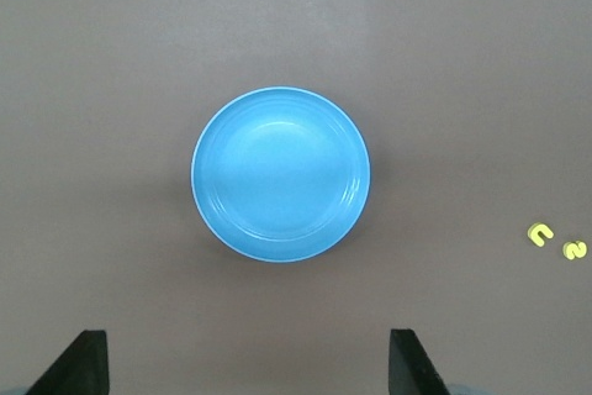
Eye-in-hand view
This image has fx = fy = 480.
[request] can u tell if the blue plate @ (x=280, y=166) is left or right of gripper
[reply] right
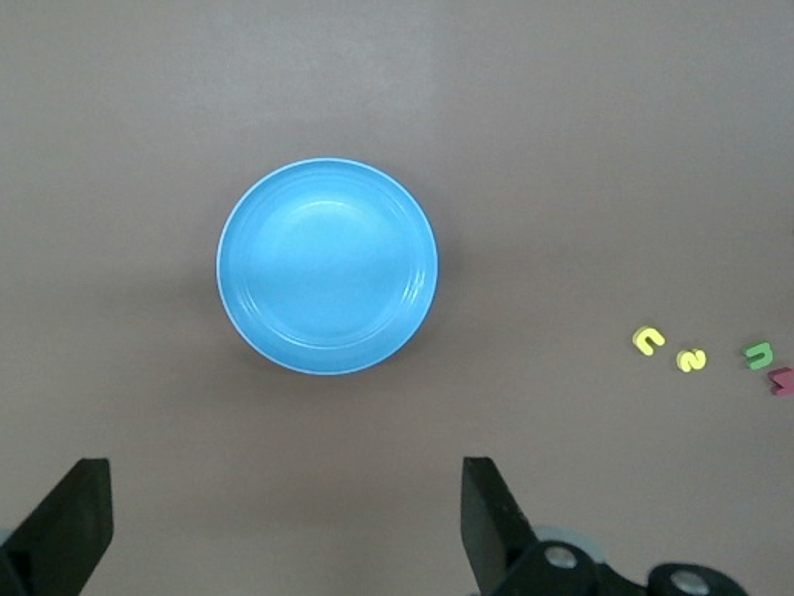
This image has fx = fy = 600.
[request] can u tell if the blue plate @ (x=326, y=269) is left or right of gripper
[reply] right
